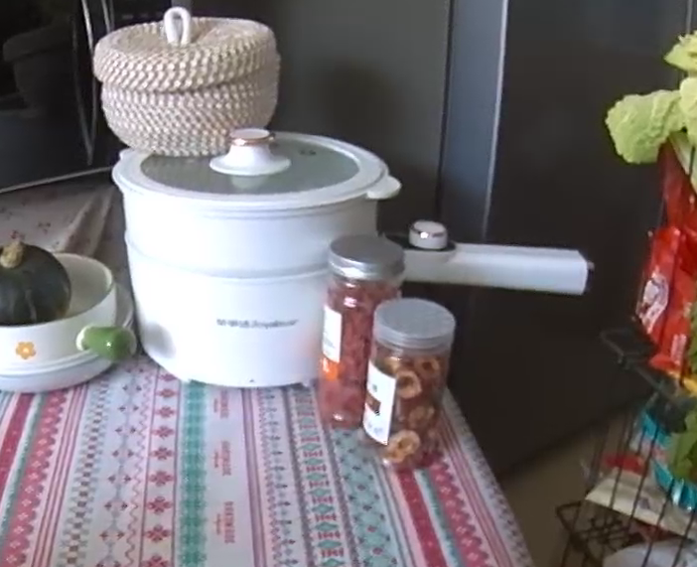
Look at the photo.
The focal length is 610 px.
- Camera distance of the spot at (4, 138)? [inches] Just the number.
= 28.9
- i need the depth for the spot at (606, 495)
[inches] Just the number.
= 24.2
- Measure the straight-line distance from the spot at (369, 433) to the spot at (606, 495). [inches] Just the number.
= 9.3
